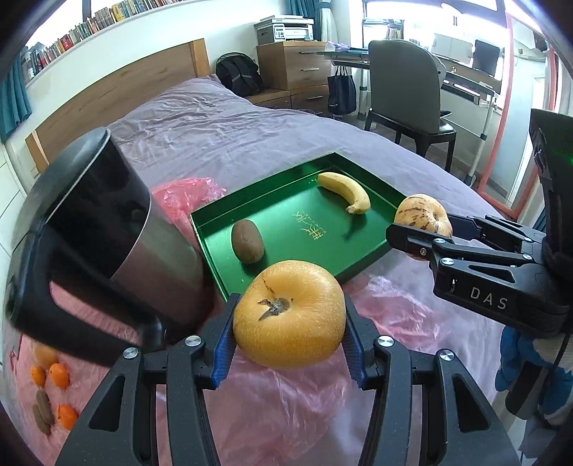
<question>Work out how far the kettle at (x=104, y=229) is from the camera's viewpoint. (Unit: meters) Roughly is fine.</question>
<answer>0.11m, roughly.</answer>
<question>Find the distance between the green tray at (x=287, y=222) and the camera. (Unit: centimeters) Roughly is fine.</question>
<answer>It's about 33cm away.</answer>
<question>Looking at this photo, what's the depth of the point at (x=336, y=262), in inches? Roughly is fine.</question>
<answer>Roughly 11in.</answer>
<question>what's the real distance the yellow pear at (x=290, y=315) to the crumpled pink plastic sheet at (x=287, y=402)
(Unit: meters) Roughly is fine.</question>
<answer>0.14m or so.</answer>
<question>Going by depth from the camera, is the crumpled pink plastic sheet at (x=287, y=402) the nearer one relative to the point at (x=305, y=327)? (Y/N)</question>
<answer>N</answer>
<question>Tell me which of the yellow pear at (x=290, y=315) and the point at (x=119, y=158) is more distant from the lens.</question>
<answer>The point at (x=119, y=158) is farther.</answer>
